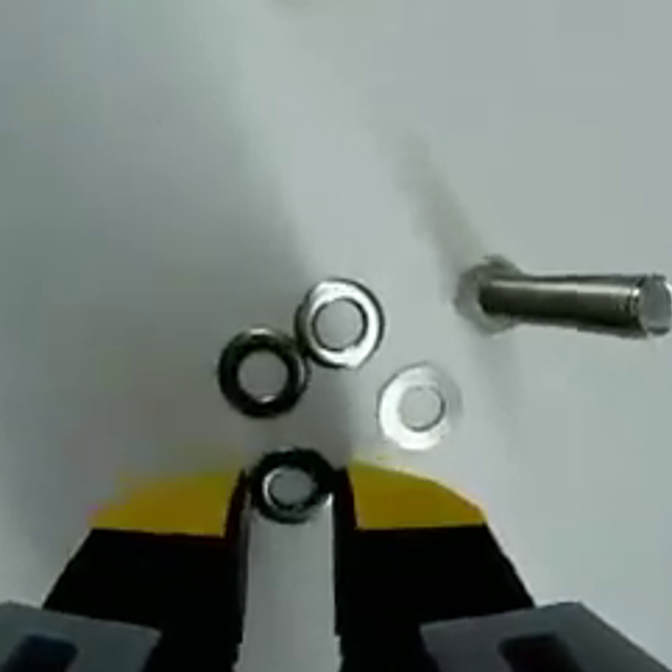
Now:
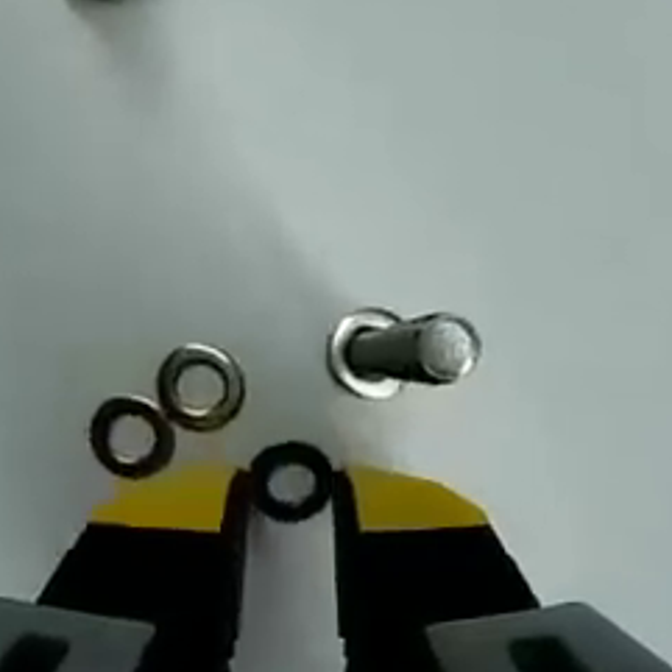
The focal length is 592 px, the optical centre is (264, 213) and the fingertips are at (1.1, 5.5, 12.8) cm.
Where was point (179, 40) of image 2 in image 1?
out of view
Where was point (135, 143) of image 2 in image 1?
[280, 61]
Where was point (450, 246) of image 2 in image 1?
[551, 211]
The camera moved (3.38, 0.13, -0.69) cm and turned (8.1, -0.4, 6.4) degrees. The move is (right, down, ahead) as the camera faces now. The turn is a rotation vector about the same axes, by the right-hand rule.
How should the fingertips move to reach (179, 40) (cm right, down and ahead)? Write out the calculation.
In image 1: out of view, so can't triangulate
Depth by eye: about 15.0 cm
Right of the camera: about -2.2 cm
Down from the camera: about -4.6 cm
From the fingertips = (right, down, depth) - fingertips = (-2.2, -4.6, 15.0) - (1.1, 5.5, 12.8) = (-3.3, -10.1, 2.2) cm
If I closed now, would that point be between the fingertips? no
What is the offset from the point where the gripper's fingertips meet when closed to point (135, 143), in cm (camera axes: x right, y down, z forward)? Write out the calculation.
In image 1: (280, 61)
Lens distortion: small
Without the rotation = (280, 61) rotated by (-8.1, 0.4, -6.4) degrees = (272, 146)
Shift in x = 272 - 135 = 137 px
Pixels from centre = 272 - 264 = 8 px
Depth = (focal length * move right - pixels from centre * move ahead) / shift = (592 * 3.38 - 8 * (-0.69)) / 137 = (2000.96 - (-5.52)) / 137 = 2006.48 / 137 = 14.6 cm
Right of the camera = (x - centre x) * depth / focal length = (135 - 264) * 14.6 / 592 = -3.2 cm
Down from the camera = (y - centre y) * depth / focal length = (143 - 213) * 14.6 / 592 = -1.7 cm
From the fingertips = (right, down, depth) - fingertips = (-3.2, -1.7, 14.6) - (1.1, 5.5, 12.8) = (-4.3, -7.2, 1.8) cm
If I closed now, would that point be between the fingertips? no
